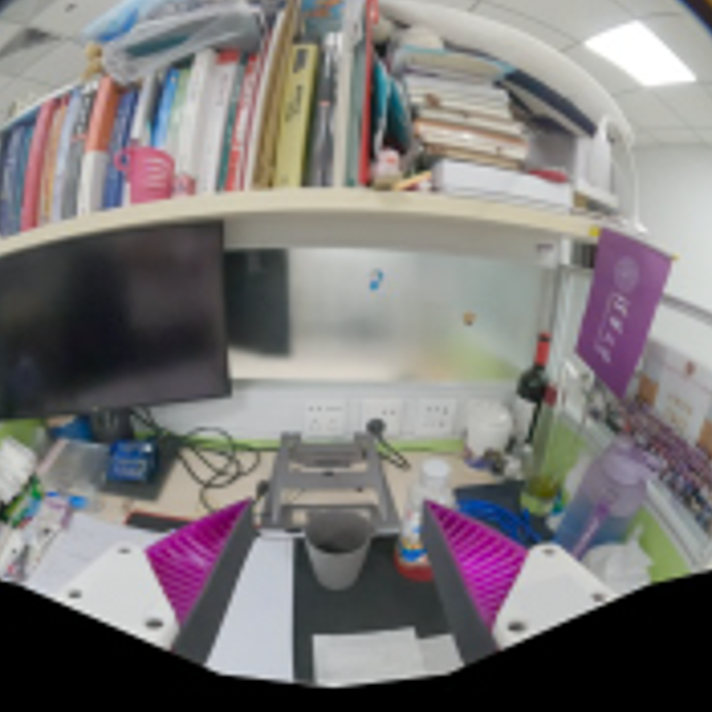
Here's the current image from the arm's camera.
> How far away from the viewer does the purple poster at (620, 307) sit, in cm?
32.7 centimeters.
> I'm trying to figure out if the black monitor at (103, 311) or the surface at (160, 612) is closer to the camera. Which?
The surface at (160, 612).
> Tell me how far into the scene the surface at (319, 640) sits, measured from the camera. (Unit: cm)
32.7 centimeters.
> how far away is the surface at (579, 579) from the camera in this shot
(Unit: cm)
6.7 centimeters.
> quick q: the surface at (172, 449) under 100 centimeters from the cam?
Yes.
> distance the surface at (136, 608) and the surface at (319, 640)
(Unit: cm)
39.4 centimeters.
